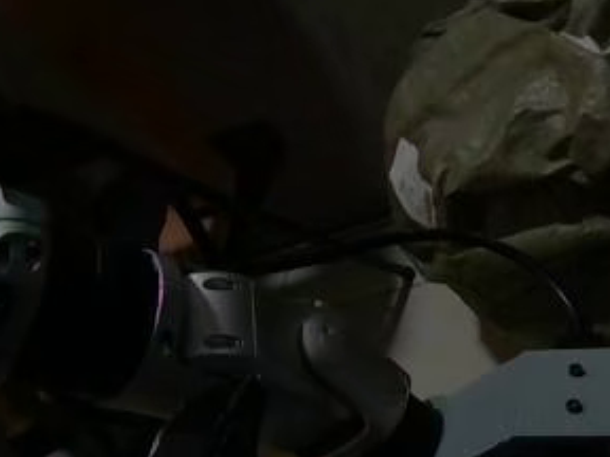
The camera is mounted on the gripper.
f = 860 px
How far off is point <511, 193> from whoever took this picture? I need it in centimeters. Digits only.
93
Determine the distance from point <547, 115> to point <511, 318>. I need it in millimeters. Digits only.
283
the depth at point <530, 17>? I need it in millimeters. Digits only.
1091
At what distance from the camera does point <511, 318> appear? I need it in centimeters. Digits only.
105
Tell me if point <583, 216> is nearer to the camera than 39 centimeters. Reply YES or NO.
NO
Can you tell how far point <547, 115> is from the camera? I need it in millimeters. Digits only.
885
